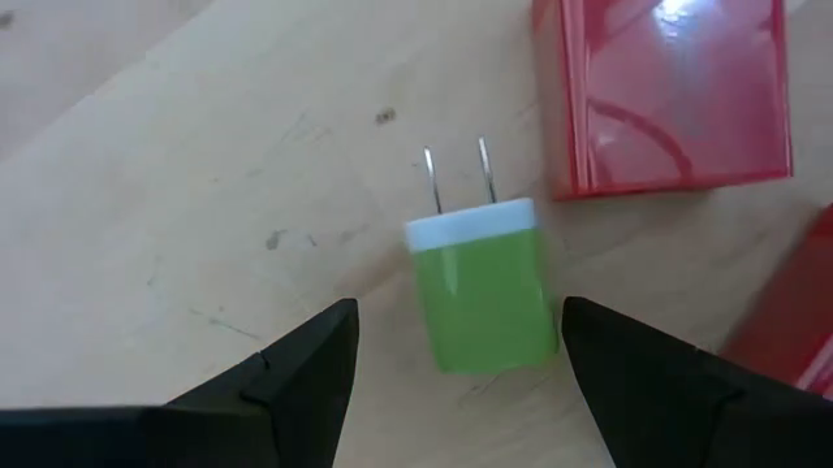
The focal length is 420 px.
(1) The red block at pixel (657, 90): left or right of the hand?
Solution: Right.
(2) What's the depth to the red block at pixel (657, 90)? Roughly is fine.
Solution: ~89 mm.
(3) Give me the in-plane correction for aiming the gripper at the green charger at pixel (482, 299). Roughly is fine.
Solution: Right 4 mm / up 10 mm.
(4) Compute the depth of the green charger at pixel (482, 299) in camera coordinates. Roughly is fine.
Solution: ~94 mm.
